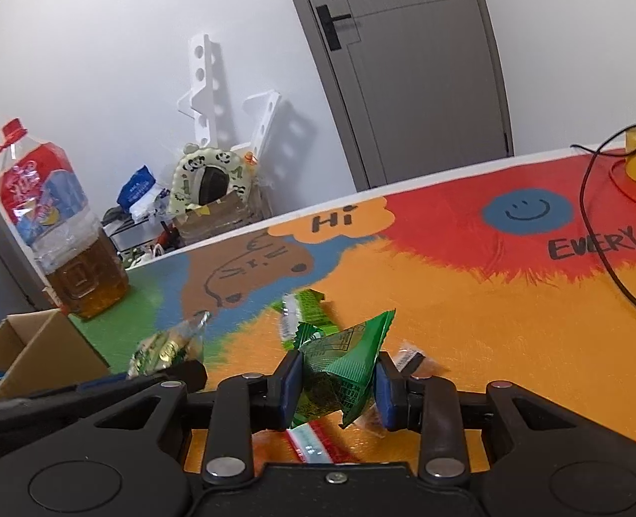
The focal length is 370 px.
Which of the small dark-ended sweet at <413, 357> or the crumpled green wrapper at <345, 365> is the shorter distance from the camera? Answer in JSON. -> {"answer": "crumpled green wrapper"}
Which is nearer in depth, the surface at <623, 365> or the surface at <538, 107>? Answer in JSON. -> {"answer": "surface at <623, 365>"}
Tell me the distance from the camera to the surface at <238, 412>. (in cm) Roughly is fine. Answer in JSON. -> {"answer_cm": 8}
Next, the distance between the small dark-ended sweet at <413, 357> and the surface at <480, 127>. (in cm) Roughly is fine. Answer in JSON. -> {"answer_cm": 182}
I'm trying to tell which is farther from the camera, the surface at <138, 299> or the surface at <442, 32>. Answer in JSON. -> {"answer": "surface at <442, 32>"}
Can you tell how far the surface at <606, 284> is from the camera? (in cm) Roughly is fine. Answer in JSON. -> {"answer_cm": 21}
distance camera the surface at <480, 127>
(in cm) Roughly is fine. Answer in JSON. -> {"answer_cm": 170}
